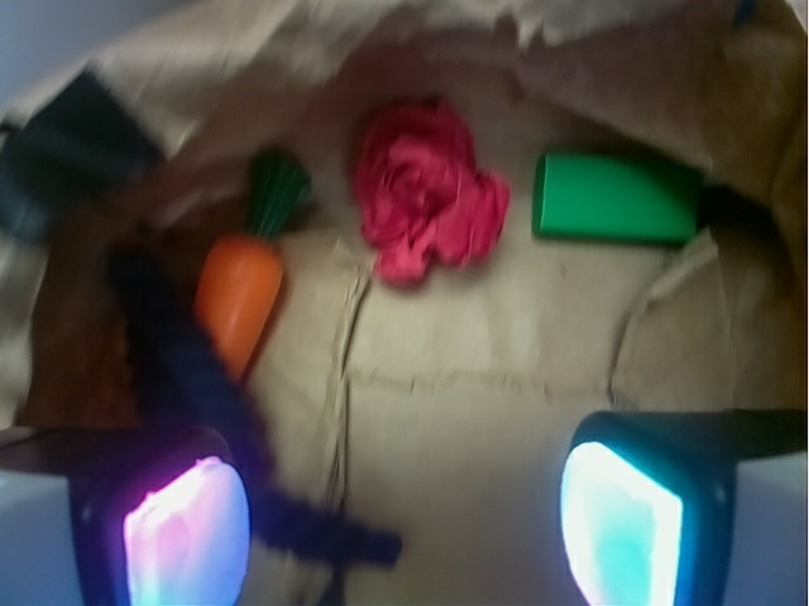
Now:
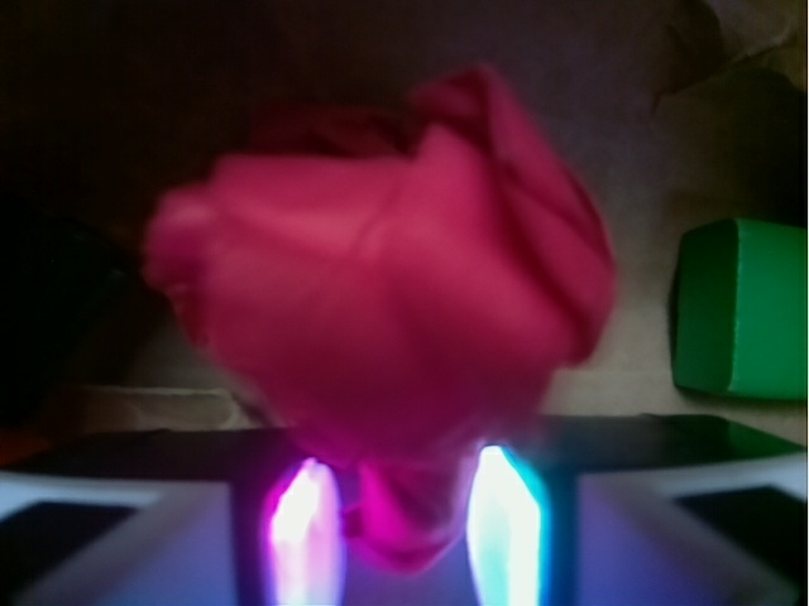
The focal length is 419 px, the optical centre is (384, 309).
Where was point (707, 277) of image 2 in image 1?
[539, 183]
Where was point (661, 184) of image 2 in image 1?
[520, 142]
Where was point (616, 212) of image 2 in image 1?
[501, 156]
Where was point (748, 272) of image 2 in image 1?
[551, 179]
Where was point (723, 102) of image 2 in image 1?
[539, 106]
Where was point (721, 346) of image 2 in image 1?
[540, 211]
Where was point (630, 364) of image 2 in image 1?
[509, 224]
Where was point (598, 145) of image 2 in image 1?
[487, 128]
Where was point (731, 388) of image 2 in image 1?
[542, 228]
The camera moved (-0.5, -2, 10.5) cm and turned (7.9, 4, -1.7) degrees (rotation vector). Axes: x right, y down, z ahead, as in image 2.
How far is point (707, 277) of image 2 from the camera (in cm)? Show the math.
Match in image 1: (539, 183)
Lens distortion: too large to triangulate
Estimated depth ≈ 6.9 cm
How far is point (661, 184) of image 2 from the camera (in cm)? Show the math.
Match in image 1: (520, 142)
Lens distortion: too large to triangulate
Estimated depth ≈ 7.1 cm
